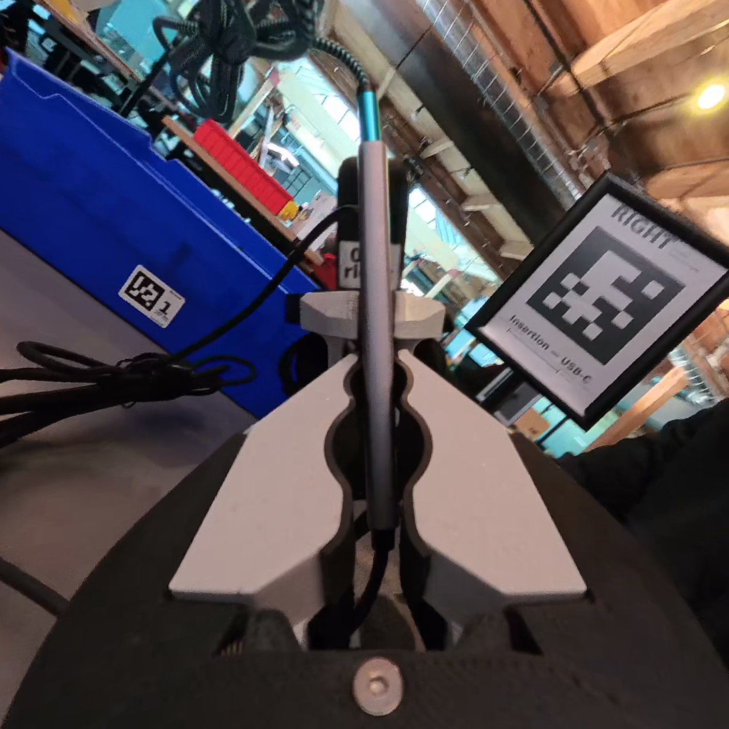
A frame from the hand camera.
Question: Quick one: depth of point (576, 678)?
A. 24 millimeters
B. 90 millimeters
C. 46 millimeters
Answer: C. 46 millimeters

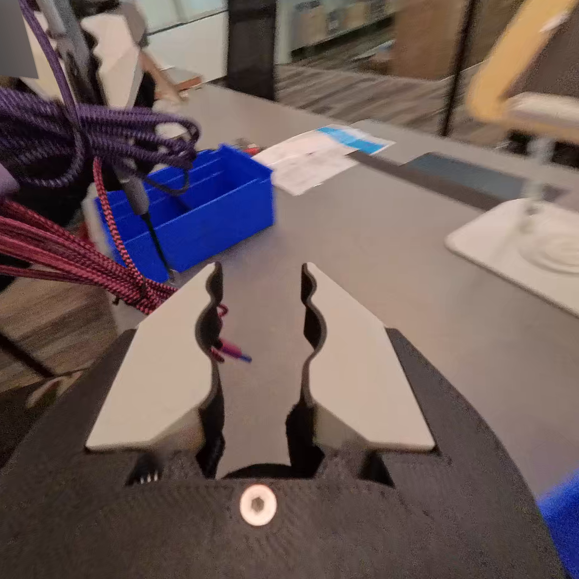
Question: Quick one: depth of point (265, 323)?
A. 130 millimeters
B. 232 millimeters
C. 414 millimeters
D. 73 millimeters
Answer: C. 414 millimeters

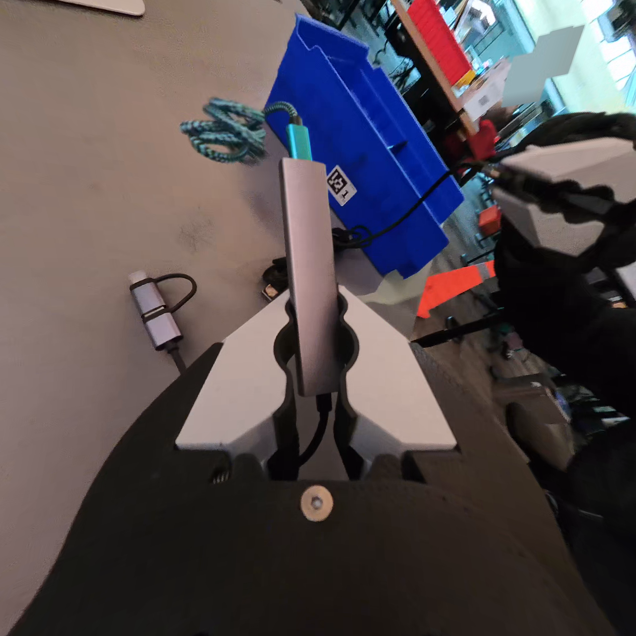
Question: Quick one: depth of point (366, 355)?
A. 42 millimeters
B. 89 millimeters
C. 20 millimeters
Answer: B. 89 millimeters

